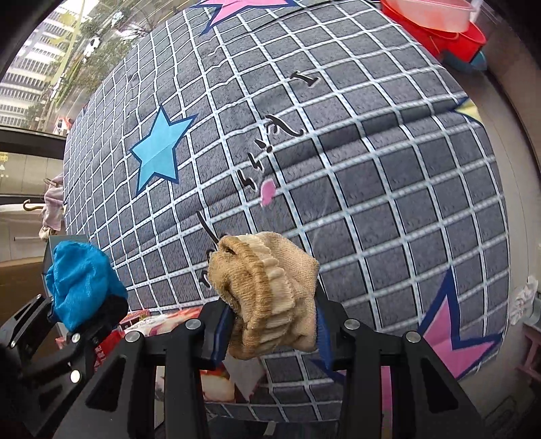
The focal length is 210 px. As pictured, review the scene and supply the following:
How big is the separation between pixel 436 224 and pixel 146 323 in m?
0.319

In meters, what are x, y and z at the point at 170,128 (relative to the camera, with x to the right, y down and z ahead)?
(-0.132, -0.132, 0.224)

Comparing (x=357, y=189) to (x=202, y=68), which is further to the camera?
(x=202, y=68)

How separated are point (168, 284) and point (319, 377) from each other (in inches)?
8.02

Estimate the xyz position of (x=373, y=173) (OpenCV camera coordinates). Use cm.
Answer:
(8.6, -4.9, 15.9)

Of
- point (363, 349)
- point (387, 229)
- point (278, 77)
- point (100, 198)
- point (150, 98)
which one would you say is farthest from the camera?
point (100, 198)

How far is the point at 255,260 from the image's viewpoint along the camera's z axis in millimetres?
88

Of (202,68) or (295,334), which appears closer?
(295,334)

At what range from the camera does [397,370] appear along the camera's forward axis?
5.5cm

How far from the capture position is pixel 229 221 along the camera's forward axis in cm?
20.0

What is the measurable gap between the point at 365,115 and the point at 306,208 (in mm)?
104

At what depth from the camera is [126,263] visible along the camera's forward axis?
0.837 feet

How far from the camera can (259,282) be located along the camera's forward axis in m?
0.082

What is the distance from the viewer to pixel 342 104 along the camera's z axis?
0.162m

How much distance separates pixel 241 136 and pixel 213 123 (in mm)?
43

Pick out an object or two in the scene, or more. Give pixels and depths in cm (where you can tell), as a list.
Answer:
- blue sock (81, 280)
- tan sock (267, 296): 8.0 cm

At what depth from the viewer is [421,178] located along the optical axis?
14.6 cm

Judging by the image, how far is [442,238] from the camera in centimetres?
14.2
